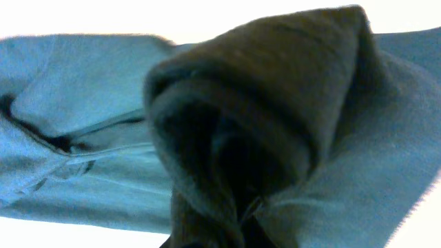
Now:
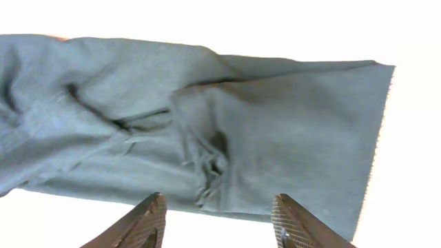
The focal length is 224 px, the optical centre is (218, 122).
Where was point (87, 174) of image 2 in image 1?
[53, 195]
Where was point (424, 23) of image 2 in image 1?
out of view
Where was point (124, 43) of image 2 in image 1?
[56, 38]
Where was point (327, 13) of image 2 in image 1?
out of view
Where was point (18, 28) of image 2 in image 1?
out of view
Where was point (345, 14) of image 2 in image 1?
out of view
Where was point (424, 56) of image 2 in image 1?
out of view
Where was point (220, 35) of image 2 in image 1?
[170, 15]
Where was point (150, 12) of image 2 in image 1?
out of view
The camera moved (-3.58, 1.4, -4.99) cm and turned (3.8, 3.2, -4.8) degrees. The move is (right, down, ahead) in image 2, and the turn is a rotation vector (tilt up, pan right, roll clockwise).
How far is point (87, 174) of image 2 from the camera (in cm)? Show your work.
Same point in image 1: (53, 195)
Lens distortion: small
Without the rotation = (53, 195) rotated by (-3.8, -3.2, 4.8) degrees = (22, 200)
Parallax in x = 22 - 87 = -65 px
Pixels from centre = 22 - 218 = -196 px
Depth = (focal length * move right - pixels from centre * move ahead) / parallax = (224 * (-3.58) - (-196) * (-4.99)) / (-65) = (-801.92 - 978.04) / (-65) = -1779.96 / (-65) = 27.4 cm
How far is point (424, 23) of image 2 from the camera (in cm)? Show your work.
Same point in image 1: out of view, so can't triangulate
Depth by eye ~ 17.2 cm
